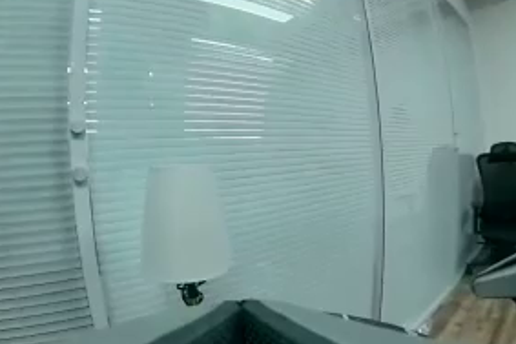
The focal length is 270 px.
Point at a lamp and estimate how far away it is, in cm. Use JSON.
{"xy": [183, 233], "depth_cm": 38.8}
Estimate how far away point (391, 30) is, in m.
1.20
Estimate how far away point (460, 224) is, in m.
1.81
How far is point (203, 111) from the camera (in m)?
0.66
